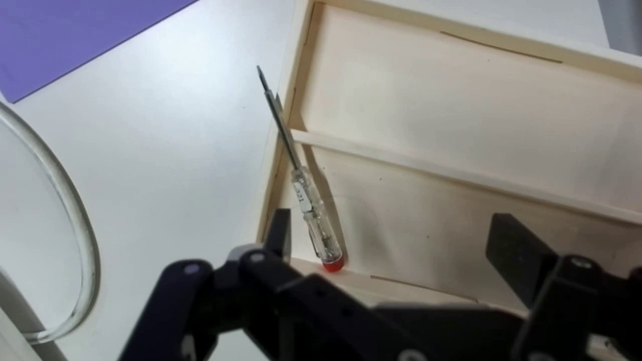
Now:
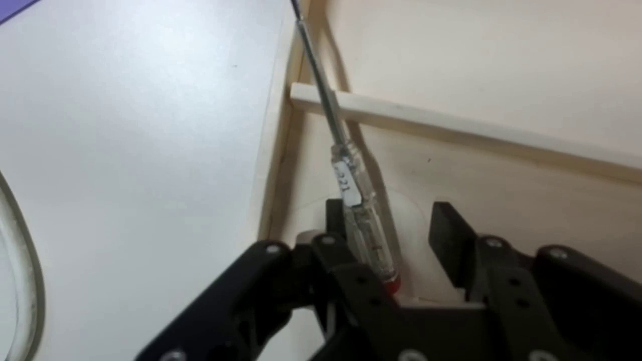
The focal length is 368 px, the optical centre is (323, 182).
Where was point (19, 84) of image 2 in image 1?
[84, 115]
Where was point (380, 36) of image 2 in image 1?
[348, 91]
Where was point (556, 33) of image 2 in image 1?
[472, 93]
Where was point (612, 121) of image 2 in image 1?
[508, 155]
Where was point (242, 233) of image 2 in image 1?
[245, 226]
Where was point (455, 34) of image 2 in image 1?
[401, 91]
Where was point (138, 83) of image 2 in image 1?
[172, 117]
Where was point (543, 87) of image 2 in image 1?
[461, 131]
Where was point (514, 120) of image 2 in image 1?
[441, 153]
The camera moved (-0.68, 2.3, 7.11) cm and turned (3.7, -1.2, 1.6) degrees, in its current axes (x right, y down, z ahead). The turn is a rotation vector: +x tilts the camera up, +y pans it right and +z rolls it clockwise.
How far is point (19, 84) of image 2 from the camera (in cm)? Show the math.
Match in image 1: (84, 115)
Lens distortion: small
With the camera's turn undone = (84, 115) rotated by (-3.7, 1.2, -1.6) degrees = (95, 146)
Disparity in x = 95 − 19 = 76 px
Pixels from centre = 95 − 323 = -228 px
Depth = (focal length × move right − pixels from centre × move ahead) / disparity = (368 × (-0.68) − (-228) × 7.11) / 76 = (-250.24 − (-1621.08)) / 76 = 1370.84 / 76 = 18.0 cm
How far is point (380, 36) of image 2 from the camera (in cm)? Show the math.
Match in image 1: (348, 91)
Lens distortion: small
With the camera's turn undone = (348, 91) rotated by (-3.7, 1.2, -1.6) degrees = (353, 115)
Disparity in y = 115 − 36 = 79 px
Pixels from centre = 115 − 182 = -67 px
Depth = (focal length × move down − pixels from centre × move ahead) / disparity = (368 × 2.3 − (-67) × 7.11) / 79 = (846.4 − (-476.37)) / 79 = 1322.77 / 79 = 16.7 cm
